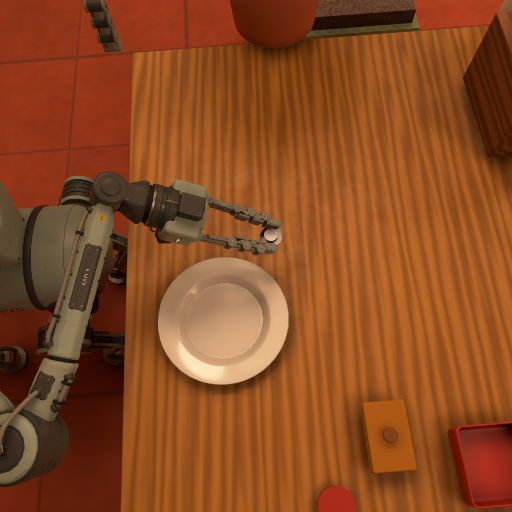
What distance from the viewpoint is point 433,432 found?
2.438 ft

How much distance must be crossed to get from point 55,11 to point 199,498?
7.415 ft

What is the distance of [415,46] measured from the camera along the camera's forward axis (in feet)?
3.43

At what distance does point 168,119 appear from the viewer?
0.98m

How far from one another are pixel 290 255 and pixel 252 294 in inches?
4.00

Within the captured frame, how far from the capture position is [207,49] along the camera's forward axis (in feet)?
3.46

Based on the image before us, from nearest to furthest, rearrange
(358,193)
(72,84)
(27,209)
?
(358,193) → (27,209) → (72,84)

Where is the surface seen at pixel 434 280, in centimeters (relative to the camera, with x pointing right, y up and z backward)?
(31.3, -4.3, -83.8)

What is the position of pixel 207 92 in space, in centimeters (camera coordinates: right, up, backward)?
(-10.2, 34.5, -100.9)

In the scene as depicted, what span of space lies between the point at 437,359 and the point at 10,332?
1408 millimetres

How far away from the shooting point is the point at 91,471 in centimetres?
144.8

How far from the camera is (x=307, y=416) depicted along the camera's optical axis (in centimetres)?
75.6

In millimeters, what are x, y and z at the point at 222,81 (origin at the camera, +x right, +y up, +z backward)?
(-72, 373, -1020)

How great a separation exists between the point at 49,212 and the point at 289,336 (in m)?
0.69

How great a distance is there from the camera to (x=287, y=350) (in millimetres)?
797

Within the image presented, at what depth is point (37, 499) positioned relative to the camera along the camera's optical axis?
55.99 inches

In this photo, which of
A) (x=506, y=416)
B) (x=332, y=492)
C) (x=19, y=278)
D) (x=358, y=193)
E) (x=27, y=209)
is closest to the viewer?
(x=332, y=492)

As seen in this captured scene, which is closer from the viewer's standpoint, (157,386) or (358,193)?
(157,386)

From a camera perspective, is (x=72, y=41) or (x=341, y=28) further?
(x=72, y=41)

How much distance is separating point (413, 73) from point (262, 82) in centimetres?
32.2

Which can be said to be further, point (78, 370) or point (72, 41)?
point (72, 41)

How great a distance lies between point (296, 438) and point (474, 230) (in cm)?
48.9

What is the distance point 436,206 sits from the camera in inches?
35.21
